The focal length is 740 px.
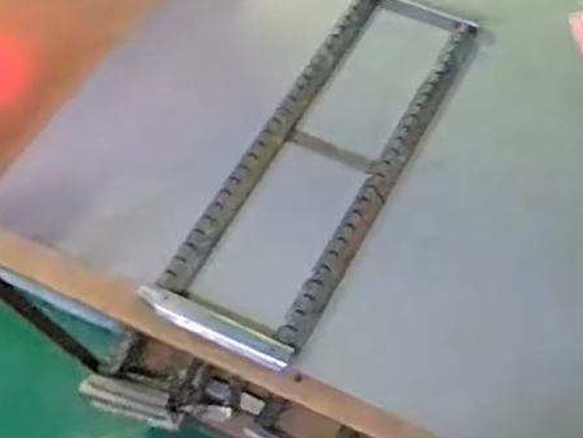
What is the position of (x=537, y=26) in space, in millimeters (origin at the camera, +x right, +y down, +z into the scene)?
(337, -265, 975)

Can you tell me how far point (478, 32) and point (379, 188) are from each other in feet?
0.938

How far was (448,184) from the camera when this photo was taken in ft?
3.045

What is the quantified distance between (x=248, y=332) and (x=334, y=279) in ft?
0.350

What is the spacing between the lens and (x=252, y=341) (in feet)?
2.518

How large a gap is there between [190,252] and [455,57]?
411mm

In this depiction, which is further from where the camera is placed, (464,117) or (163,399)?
(163,399)

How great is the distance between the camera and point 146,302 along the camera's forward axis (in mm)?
808

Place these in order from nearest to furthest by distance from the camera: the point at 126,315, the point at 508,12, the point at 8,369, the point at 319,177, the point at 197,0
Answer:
the point at 126,315
the point at 319,177
the point at 508,12
the point at 197,0
the point at 8,369

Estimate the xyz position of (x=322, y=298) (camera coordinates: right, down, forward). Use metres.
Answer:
(0.034, 0.082, 0.773)

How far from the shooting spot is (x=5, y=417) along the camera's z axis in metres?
1.908

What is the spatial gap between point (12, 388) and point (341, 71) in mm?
1412

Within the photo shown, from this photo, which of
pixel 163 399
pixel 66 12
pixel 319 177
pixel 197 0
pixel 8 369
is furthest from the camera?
pixel 8 369

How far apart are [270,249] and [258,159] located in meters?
0.109

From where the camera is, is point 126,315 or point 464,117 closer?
point 126,315

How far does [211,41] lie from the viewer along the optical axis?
103.6cm

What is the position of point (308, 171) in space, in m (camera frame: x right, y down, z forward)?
(0.022, -0.059, 0.901)

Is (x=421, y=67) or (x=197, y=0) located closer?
(x=421, y=67)

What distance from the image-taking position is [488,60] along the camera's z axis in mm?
966

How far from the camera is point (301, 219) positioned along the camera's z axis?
35.59 inches

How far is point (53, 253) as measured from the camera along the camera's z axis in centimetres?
86.1

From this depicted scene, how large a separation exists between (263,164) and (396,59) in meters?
0.218

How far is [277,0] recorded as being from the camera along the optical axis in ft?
3.374
